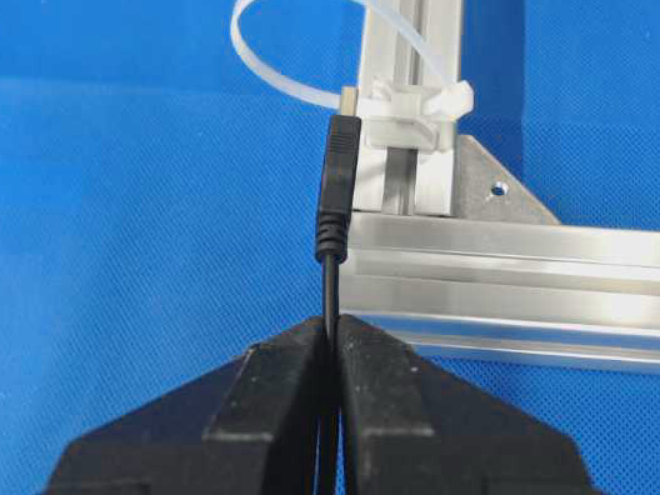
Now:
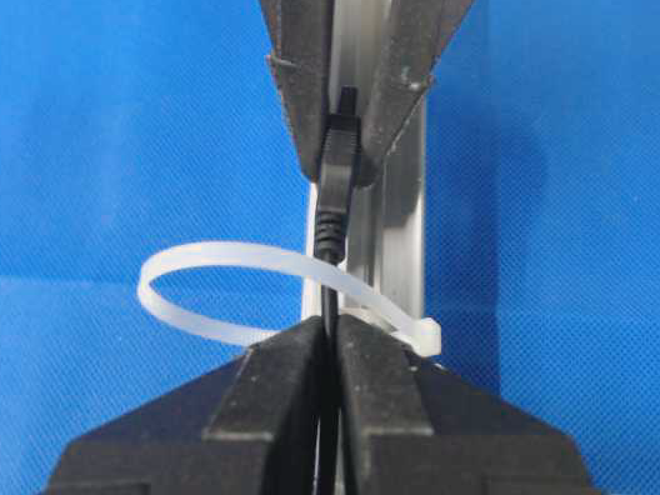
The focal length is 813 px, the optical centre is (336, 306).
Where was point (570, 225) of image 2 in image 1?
[590, 51]
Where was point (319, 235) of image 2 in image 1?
on the gripper
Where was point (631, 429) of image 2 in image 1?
[639, 212]
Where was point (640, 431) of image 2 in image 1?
[647, 214]
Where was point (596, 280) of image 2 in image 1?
[612, 95]
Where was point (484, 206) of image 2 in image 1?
[514, 35]
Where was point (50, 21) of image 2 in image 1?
out of view
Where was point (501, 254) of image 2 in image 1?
[528, 74]
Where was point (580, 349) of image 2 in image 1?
[596, 149]
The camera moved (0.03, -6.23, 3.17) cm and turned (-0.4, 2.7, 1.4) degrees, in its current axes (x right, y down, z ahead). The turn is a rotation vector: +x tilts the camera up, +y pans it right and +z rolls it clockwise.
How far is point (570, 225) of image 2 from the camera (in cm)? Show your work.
Same point in image 1: (590, 51)
Lens distortion: small
Without the rotation = (590, 51) rotated by (0.4, -2.7, -1.4) degrees = (543, 43)
Disparity in y = 43 - 225 = -182 px
Pixels from centre = 43 - 306 = -263 px
Depth = (focal length × move down - pixels from centre × move ahead) / disparity = (813 × (-6.23) - (-263) × 3.17) / (-182) = (-5064.99 - (-833.71)) / (-182) = -4231.28 / (-182) = 23.2 cm
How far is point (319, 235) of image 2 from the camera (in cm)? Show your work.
Same point in image 1: it moves with the camera, so can't triangulate
Estimated depth ≈ 17.3 cm
